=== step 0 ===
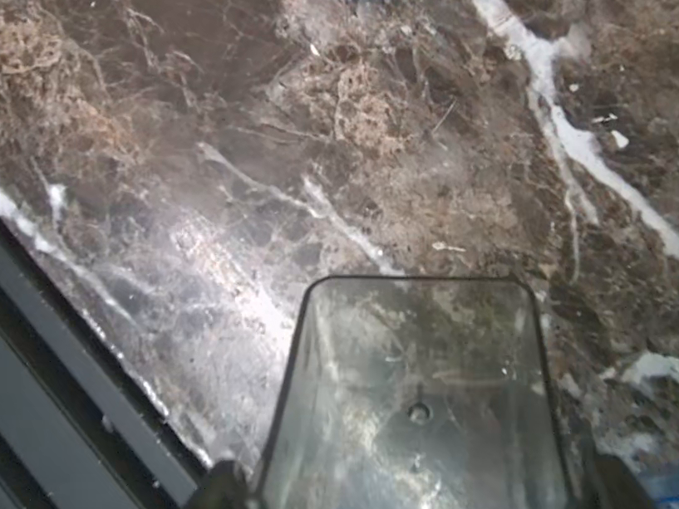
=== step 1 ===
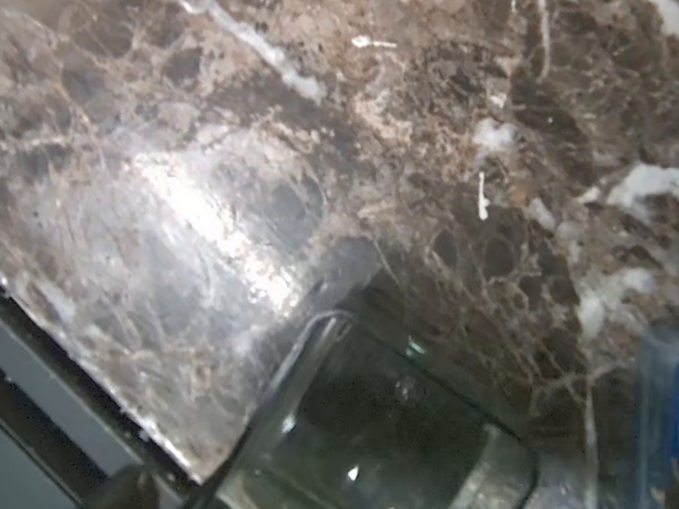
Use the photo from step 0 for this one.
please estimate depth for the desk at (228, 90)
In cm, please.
19.2 centimeters

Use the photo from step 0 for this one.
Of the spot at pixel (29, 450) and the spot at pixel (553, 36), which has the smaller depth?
the spot at pixel (553, 36)

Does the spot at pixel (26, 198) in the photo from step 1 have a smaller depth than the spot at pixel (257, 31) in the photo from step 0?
yes

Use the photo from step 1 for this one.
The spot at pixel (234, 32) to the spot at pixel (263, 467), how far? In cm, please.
9.6 centimeters

